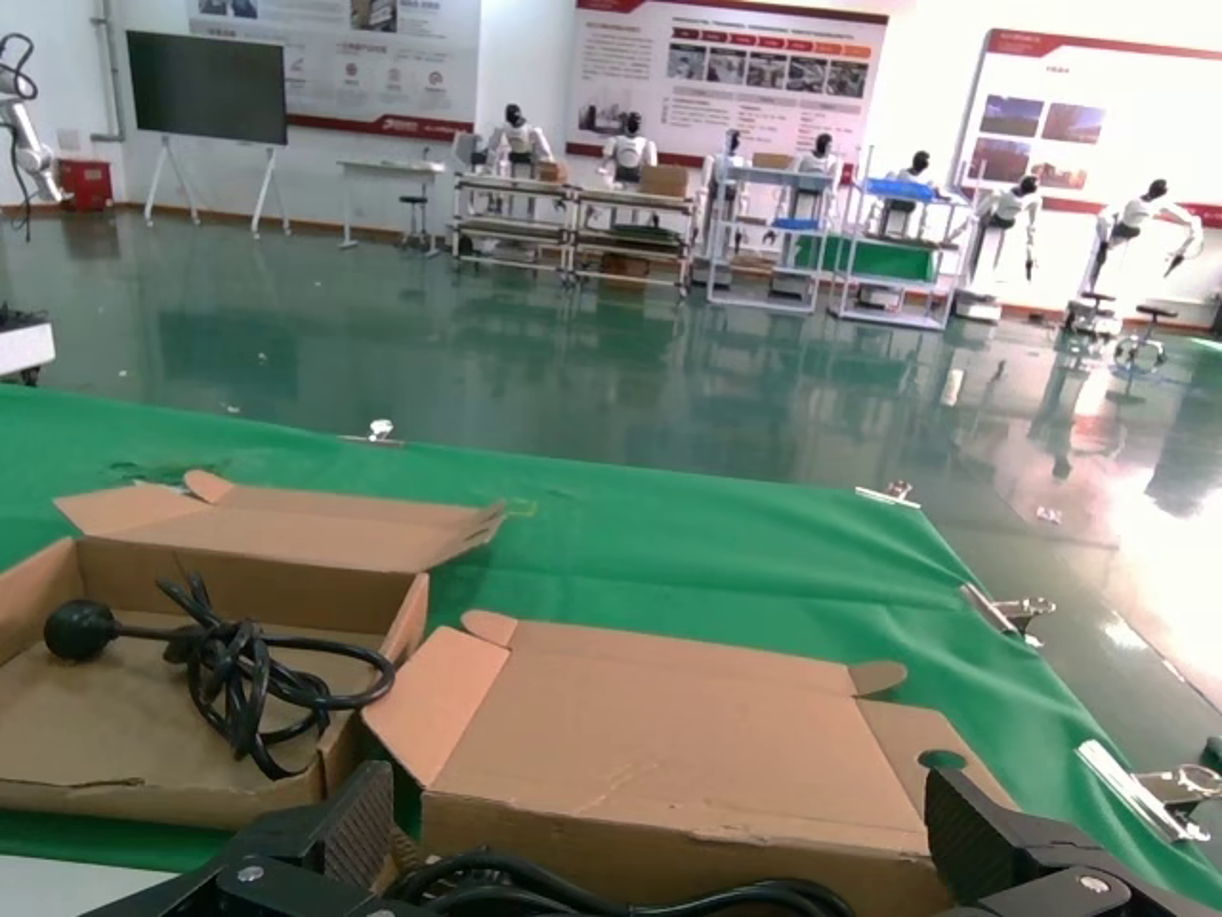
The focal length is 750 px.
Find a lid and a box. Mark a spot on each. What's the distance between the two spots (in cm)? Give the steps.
Lid: pixel (298, 526), depth: about 63.5 cm
Box: pixel (104, 736), depth: about 40.2 cm
Offset across the image: about 9.5 cm
Depth offset = 63.5 - 40.2 = 23.3 cm
Total distance = sqrt(offset across the image^2 + depth offset^2) = sqrt(9.5^2 + 23.3^2) = 25.2 cm
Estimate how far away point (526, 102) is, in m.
6.504
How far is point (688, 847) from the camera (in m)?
0.325
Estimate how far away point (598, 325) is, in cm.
537.2
